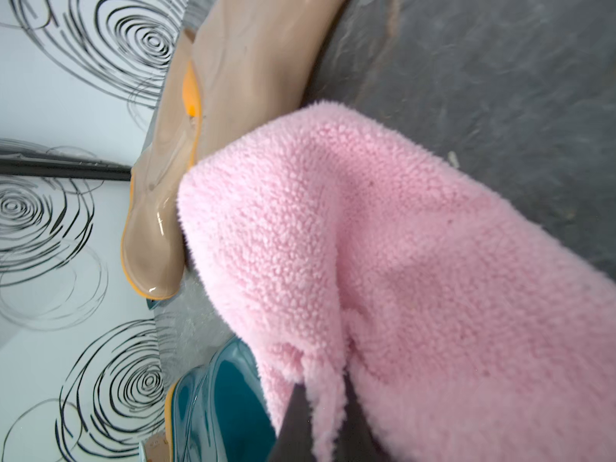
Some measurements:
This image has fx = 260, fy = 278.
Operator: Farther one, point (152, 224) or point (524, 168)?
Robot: point (152, 224)
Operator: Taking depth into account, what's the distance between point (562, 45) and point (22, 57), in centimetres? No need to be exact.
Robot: 73
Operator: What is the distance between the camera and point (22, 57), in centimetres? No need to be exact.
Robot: 48
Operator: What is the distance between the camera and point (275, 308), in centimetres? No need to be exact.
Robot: 8
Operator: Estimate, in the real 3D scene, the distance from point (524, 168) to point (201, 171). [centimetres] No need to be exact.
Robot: 13
